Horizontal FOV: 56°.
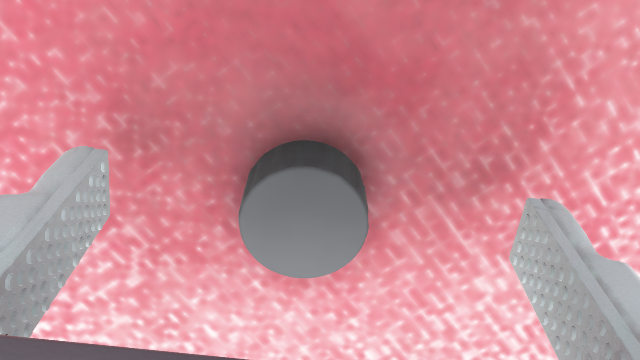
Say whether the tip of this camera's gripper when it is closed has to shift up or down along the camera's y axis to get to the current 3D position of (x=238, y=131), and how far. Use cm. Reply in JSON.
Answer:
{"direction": "up", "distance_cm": 2.2}

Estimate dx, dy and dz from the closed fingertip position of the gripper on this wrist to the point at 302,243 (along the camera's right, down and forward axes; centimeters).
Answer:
(-0.4, 1.2, 1.6)

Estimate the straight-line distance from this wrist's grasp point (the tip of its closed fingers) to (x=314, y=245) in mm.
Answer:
20

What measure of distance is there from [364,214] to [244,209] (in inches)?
1.37

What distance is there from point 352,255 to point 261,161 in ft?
0.13

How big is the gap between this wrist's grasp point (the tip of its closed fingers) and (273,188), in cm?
1.5

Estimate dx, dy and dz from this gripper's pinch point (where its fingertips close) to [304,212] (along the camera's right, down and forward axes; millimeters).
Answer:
(-4, 2, 11)

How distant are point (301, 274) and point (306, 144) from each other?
1.56 inches

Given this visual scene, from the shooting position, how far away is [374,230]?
20.1cm

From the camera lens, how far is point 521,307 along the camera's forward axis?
21.5 centimetres

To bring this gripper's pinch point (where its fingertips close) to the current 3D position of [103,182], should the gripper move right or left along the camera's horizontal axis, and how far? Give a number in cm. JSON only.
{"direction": "left", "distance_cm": 5.4}

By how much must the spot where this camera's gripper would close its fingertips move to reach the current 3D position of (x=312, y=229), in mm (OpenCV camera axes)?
(-1, 8, 14)

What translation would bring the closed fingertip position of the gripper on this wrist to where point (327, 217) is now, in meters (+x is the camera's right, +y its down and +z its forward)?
(0.003, 0.004, 0.012)

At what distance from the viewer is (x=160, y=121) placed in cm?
18.4

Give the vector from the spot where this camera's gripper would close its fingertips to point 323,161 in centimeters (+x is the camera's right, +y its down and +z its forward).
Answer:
(0.2, -1.2, 0.9)

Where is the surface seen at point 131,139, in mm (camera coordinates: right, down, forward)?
(-58, -12, 186)

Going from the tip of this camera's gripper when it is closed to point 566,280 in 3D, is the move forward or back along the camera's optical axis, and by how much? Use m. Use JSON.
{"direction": "back", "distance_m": 0.032}

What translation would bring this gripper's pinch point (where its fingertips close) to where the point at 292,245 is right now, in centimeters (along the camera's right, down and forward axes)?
(-0.7, 1.2, 1.6)

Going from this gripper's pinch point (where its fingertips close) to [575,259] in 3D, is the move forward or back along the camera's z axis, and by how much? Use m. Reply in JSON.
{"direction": "back", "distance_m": 0.029}

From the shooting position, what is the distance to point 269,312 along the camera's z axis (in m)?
0.22
